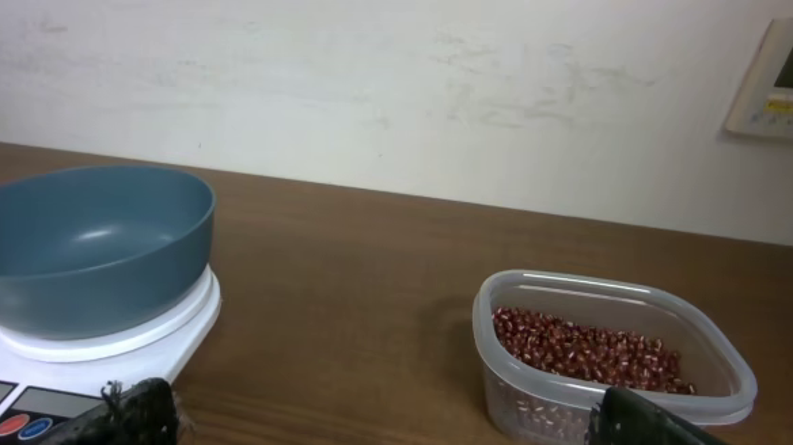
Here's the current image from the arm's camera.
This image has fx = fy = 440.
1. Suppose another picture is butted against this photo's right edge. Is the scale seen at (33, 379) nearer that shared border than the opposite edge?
no
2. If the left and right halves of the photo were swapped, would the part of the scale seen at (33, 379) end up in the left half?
no
